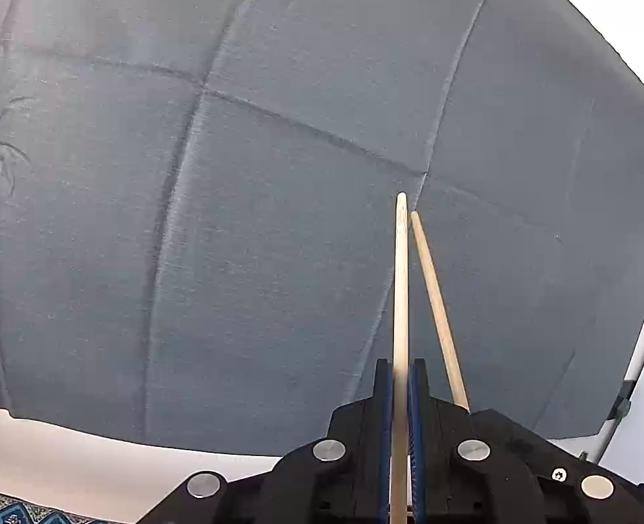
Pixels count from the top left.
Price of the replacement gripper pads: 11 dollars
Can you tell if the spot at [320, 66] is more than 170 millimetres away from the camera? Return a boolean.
true

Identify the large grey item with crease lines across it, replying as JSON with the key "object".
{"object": "cloth"}

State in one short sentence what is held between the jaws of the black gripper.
A light wooden stick is held between the gripper's jaws.

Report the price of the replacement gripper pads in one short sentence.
The replacement gripper pads cost 11 dollars.

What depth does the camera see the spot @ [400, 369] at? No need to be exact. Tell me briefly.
Roughly 117 millimetres from the viewpoint.

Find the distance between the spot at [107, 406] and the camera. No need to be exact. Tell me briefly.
Depth: 307 millimetres.

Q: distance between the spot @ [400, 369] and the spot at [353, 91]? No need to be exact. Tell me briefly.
262 millimetres

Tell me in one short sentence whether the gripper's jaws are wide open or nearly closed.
The gripper's jaws are nearly closed.

